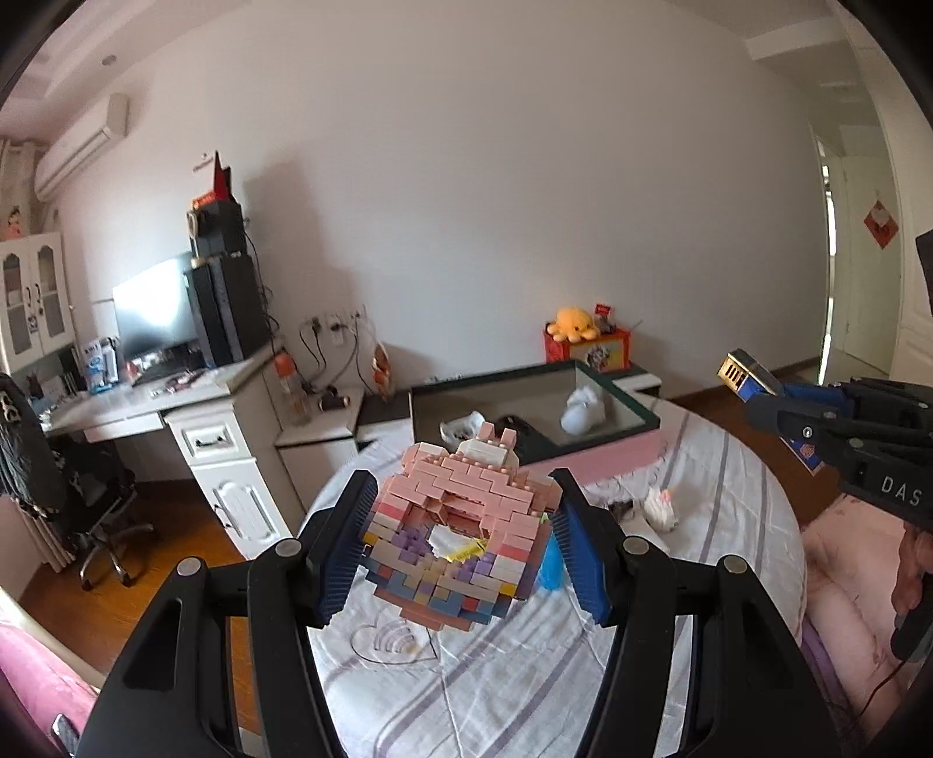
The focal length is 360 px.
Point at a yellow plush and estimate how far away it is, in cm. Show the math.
Position in the image: (575, 325)
Edges: (547, 325), (593, 325)
Apparent size = 593 − 547 = 46 px
Physical size ≈ 18.2 cm
Depth = focal length × physical size / apparent size = 360 × 18.2 / 46 = 142.4 cm
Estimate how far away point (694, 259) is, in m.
1.484
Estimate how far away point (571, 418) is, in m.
0.440
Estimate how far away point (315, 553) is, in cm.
7.2
